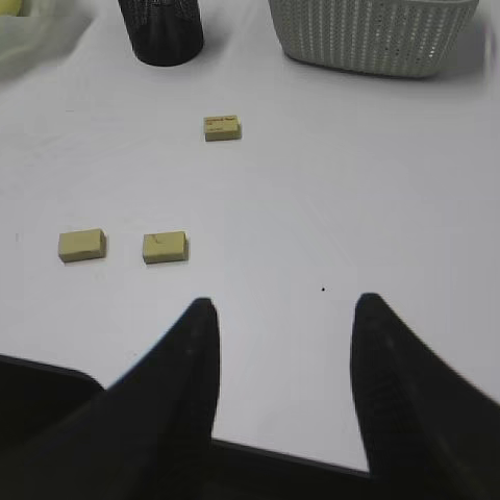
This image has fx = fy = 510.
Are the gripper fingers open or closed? The gripper fingers are open, with a gap between them.
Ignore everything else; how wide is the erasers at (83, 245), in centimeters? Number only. 2.3
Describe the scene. A white tabletop is seen from above, with a few small yellowish blocks spread over its left side. Along the far edge are part of a grey perforated basket and the lower part of a black container. Two dark gripper fingers reach in from the bottom of the view.
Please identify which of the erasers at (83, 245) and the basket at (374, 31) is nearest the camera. erasers
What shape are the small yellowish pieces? Rectangular blocks
